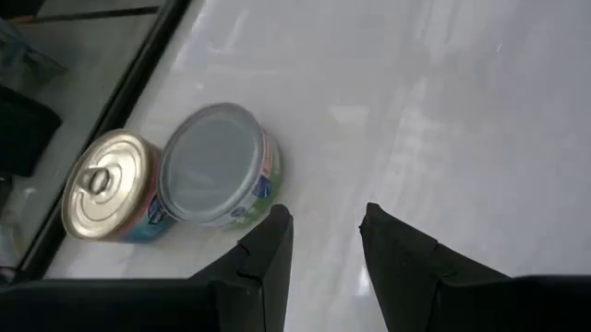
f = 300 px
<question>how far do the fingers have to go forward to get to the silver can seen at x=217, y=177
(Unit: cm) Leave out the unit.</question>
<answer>8.1</answer>
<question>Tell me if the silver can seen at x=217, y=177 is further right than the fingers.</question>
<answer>no</answer>
